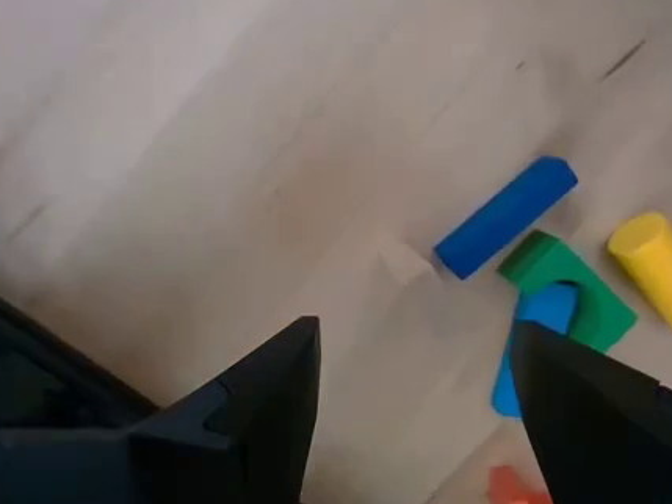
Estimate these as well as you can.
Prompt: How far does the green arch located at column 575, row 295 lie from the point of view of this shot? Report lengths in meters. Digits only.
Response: 0.242

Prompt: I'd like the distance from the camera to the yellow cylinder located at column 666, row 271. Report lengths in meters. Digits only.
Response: 0.237

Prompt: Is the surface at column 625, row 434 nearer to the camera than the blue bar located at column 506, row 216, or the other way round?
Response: surface at column 625, row 434

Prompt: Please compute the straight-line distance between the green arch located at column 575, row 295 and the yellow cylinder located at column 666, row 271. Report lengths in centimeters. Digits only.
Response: 4.5

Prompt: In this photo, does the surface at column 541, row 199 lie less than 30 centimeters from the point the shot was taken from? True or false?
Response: true

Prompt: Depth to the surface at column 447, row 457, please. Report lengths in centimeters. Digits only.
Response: 28.6

